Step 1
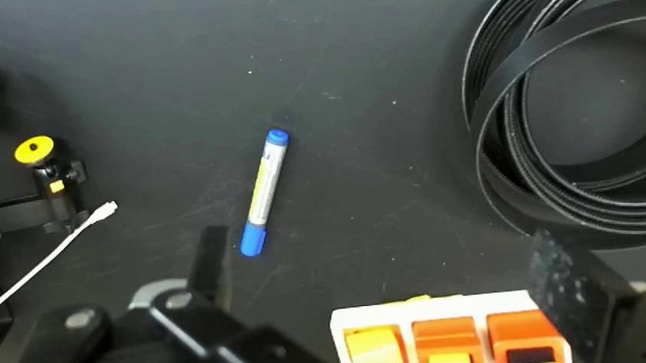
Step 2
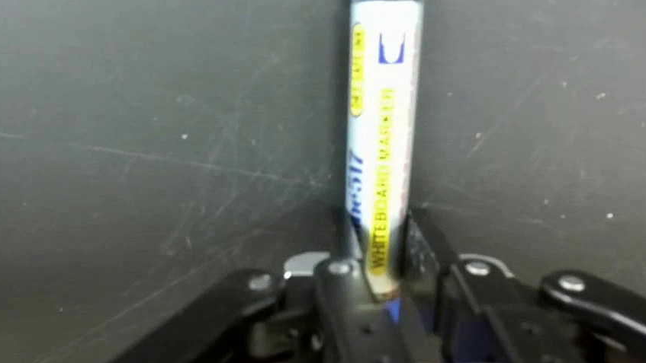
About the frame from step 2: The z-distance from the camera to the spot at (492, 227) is 7.3 inches.
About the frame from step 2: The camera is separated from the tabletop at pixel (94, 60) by 6.2 inches.
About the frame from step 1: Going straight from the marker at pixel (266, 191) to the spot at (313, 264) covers 3.8 inches.
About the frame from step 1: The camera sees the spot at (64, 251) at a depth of 22.5 inches.
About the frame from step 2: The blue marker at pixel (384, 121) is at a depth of 6.0 inches.
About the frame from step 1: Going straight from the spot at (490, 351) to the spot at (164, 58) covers 15.7 inches.
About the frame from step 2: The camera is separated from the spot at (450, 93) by 6.8 inches.
